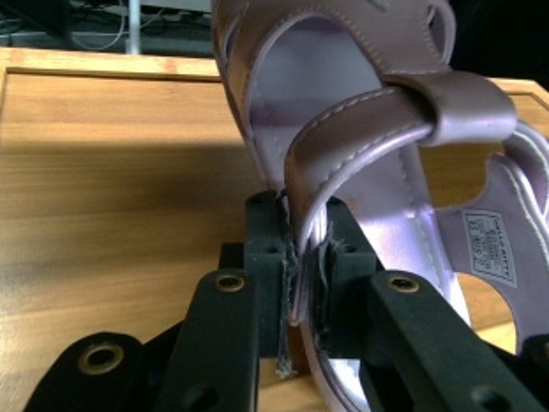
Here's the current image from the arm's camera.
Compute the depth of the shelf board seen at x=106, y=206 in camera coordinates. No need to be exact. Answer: Roughly 16 cm.
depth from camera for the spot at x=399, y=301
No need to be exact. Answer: Roughly 7 cm.
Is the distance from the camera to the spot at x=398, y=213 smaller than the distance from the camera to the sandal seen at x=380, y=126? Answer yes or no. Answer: No.
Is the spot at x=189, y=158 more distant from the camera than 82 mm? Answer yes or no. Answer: Yes.
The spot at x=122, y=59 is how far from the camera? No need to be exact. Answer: Roughly 23 cm.
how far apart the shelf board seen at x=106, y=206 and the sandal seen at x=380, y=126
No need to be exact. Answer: Roughly 13 cm.
